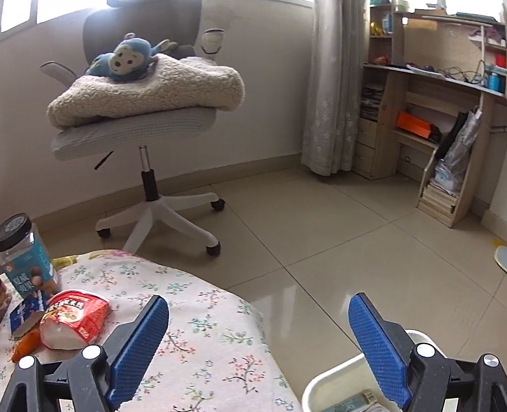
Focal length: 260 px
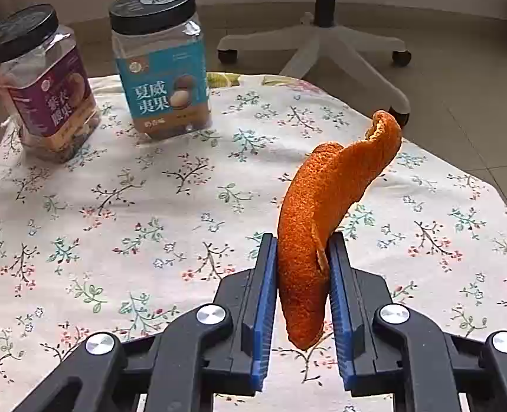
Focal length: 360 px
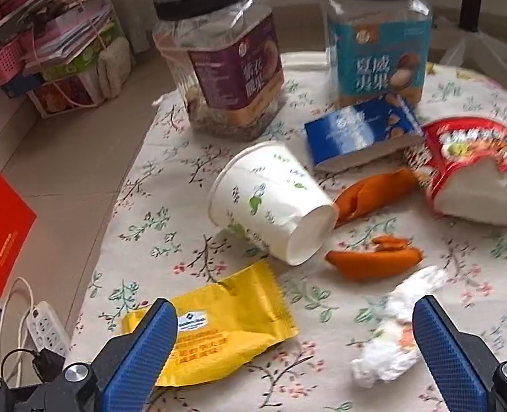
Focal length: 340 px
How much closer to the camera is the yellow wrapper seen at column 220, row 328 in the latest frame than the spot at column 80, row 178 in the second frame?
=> 15.0 centimeters
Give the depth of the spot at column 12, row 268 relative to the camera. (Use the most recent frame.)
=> 68.8 centimeters
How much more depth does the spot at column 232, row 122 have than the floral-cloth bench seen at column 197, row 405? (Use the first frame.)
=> 112.5 centimeters
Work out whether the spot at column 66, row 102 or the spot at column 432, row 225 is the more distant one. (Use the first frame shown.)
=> The spot at column 432, row 225
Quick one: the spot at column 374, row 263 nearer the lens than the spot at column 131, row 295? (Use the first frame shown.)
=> No
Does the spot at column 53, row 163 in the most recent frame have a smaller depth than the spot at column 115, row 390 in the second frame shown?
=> No
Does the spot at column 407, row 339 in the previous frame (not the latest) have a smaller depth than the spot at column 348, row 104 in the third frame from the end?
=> Yes
